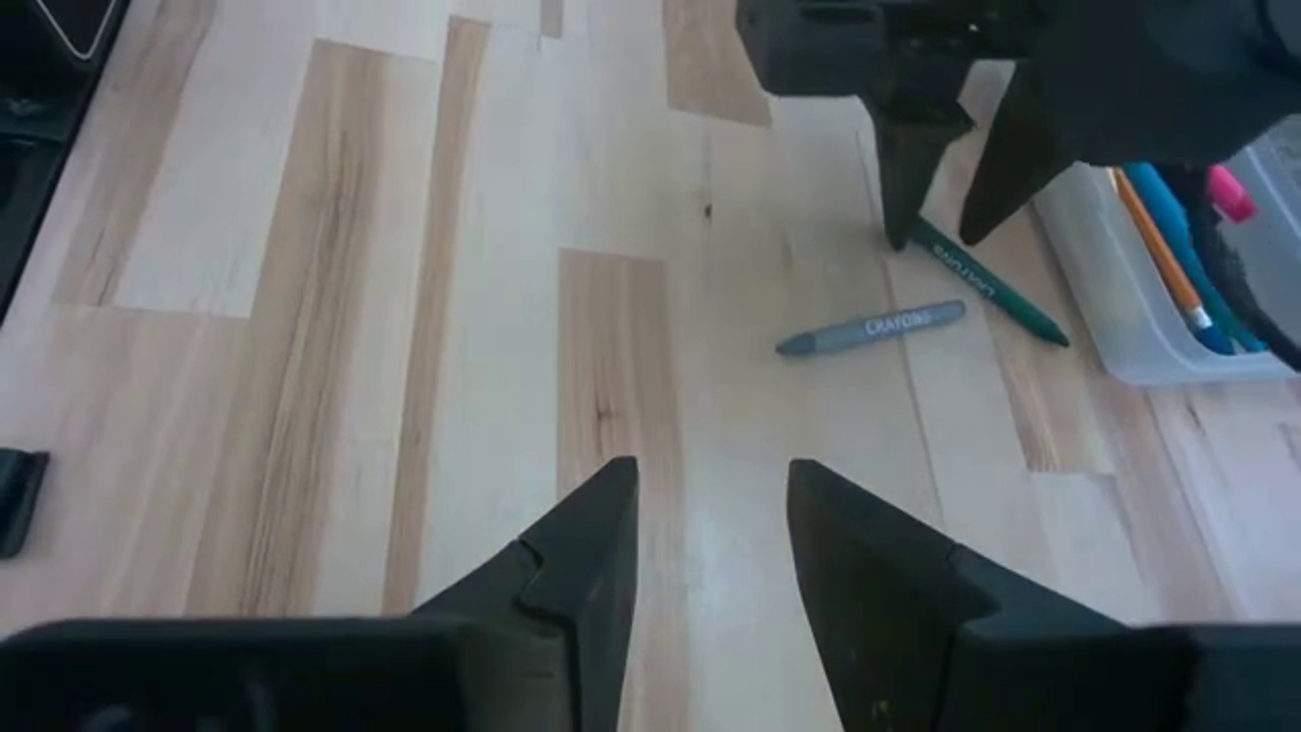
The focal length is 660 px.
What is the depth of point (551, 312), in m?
0.214
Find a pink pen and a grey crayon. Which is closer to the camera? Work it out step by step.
Pink pen: at (1230, 196), depth ≈ 30.6 cm
Grey crayon: at (875, 328), depth ≈ 24.9 cm
Comparison: 24.9 < 30.6
Closer to the camera: grey crayon
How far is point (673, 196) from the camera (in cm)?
24.9
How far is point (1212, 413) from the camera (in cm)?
29.1
